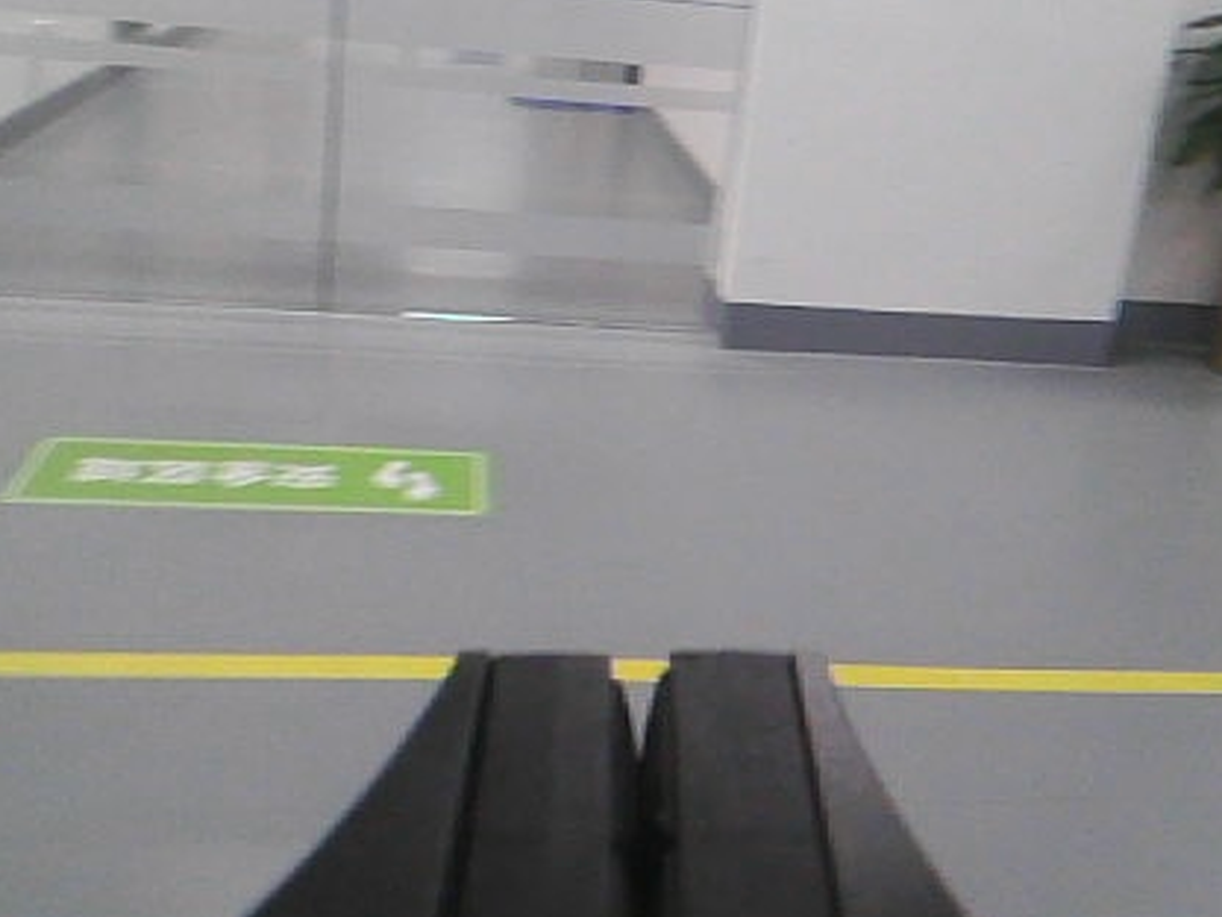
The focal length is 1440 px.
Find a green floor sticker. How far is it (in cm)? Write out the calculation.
Location: (69, 468)
Edge pixels: (22, 469), (486, 484)
Size in the image = sqrt((486 - 22)**2 + (484 - 469)**2) = 464 px
Actual size ~ 76.4 cm
Distance from the camera = focal length * actual size / size in the image = 1440 * 76.4 / 464 = 237.1 cm
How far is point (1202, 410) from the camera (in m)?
3.222
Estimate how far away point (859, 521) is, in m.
2.491
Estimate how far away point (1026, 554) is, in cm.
243.3
